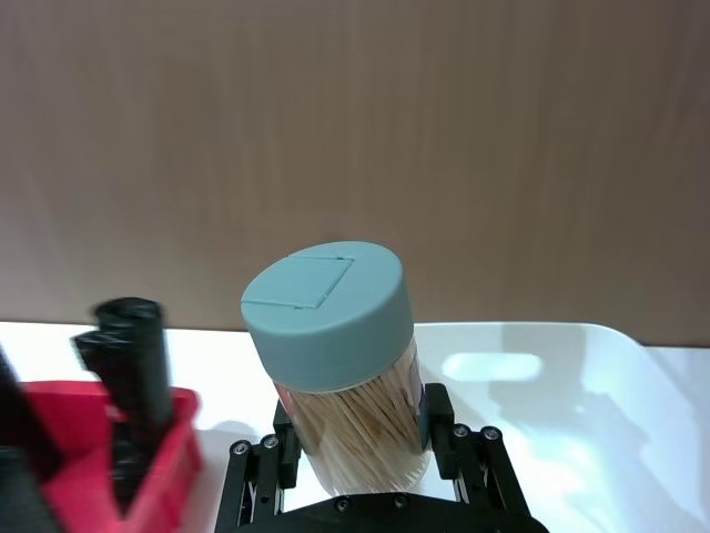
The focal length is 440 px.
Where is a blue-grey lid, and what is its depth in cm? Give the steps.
Position in the image: (326, 313)
Opposite edges: (254, 342), (406, 291)
Size in pixels = √((406 - 254)² + (342 - 291)²) = 160 px
Actual size ≈ 4.2 cm
Distance from the camera = focal length × actual size / size in pixels = 440 × 4.2 / 160 = 11.6 cm
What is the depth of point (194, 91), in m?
0.39
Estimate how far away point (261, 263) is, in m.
0.47
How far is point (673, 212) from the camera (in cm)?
40.0
